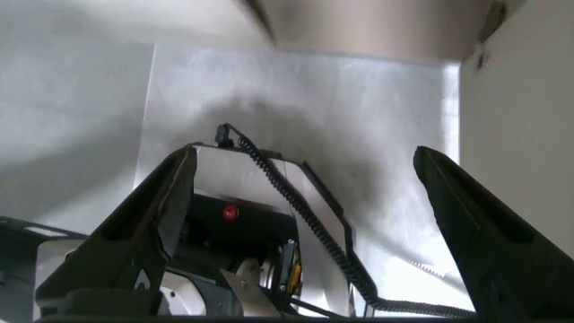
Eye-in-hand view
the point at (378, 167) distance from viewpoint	0.716 meters
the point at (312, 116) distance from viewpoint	0.738 meters
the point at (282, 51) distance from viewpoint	0.723 meters
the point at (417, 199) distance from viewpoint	0.700 meters
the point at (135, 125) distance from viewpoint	0.869 meters
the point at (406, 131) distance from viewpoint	0.680 meters
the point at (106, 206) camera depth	0.856 meters
